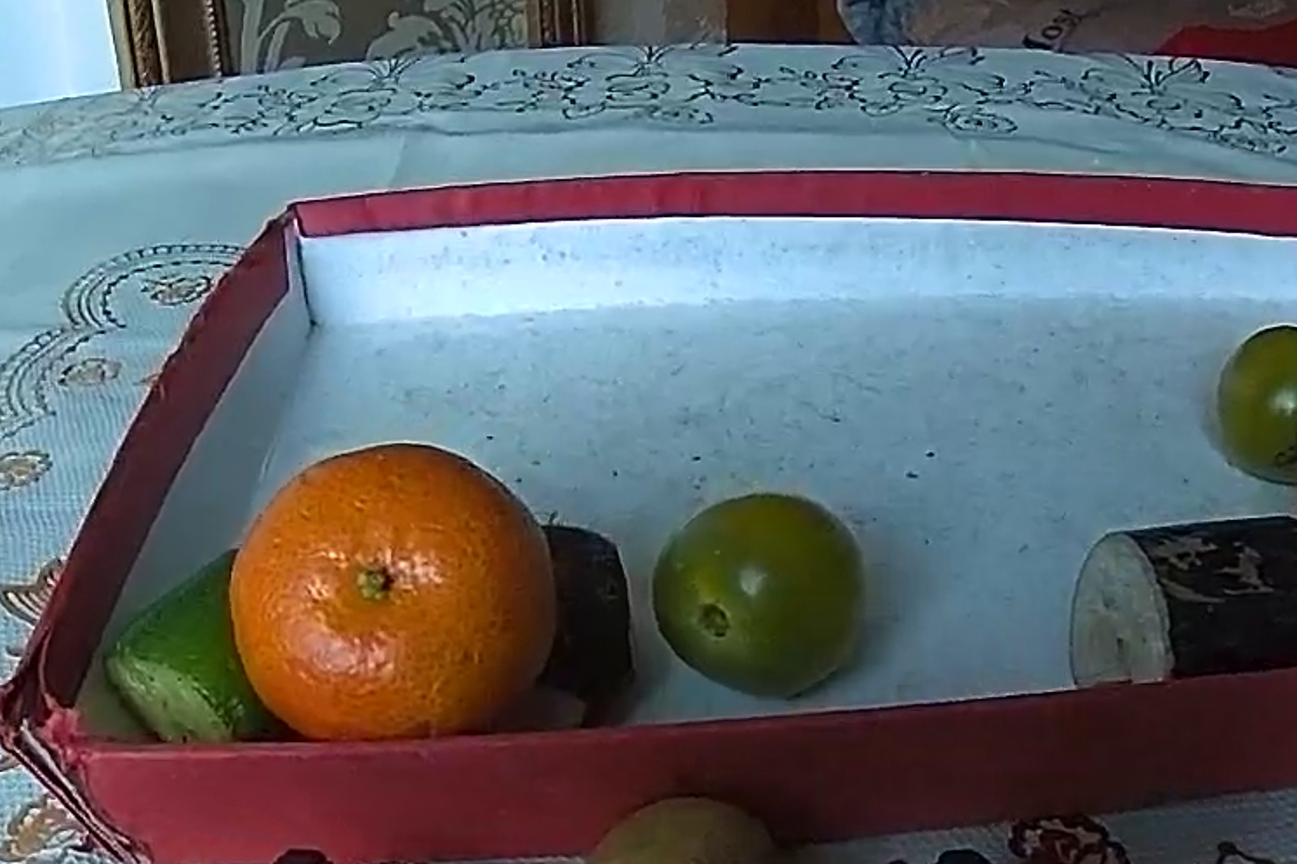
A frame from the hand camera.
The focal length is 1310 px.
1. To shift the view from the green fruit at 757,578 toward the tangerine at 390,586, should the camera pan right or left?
left
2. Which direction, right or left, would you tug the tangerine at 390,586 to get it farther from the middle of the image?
left
